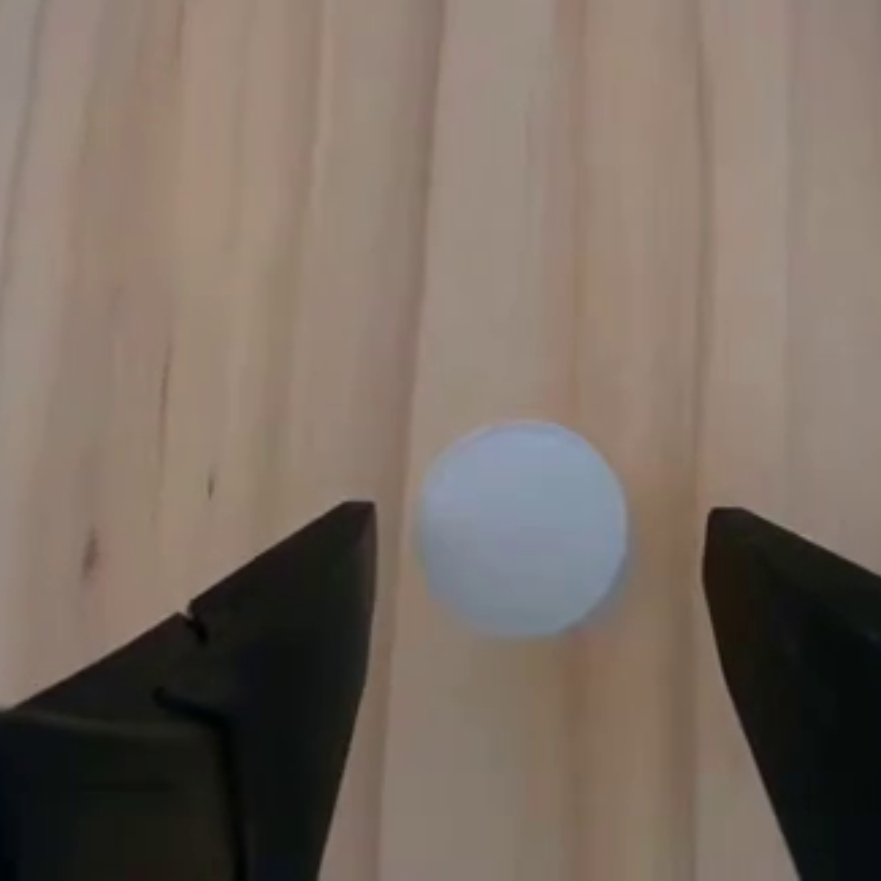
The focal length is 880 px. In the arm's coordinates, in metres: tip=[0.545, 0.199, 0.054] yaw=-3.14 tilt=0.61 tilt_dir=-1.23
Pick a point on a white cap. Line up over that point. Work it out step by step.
White cap: at (521, 510)
Spot straight below the gripper: (559, 555)
Offset right in the picture ≈ -0.003 m
Offset up in the picture ≈ 0.004 m
Picture right, in the arm's axes = (cos(yaw), sin(yaw)) = (cos(-3.14), sin(-3.14)) = (-1.000, -0.002)
Picture up, in the arm's axes = (-sin(yaw), cos(yaw)) = (0.002, -1.000)
Move = offset right × picture right + offset up × picture up = -0.003 × (-1.000, -0.002) + 0.004 × (0.002, -1.000) = (0.003, -0.004) m
Goal = tip + move = (0.545, 0.199) + (0.003, -0.004) = (0.548, 0.195) m
Distance to move = √(0.003² + (-0.004)²) = 0.005 m
Already lined up (within 0.02 m)? 0.005 < 0.02, so yes
